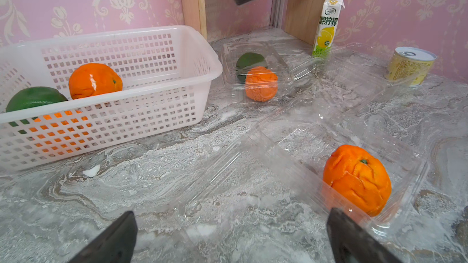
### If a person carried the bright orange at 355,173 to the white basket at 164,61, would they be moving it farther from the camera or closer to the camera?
Farther

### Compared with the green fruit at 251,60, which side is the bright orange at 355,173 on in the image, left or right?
Right

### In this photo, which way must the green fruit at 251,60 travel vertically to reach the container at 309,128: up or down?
Down

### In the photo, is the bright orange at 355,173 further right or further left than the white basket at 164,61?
Right

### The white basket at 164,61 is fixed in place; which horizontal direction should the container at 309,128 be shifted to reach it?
Left

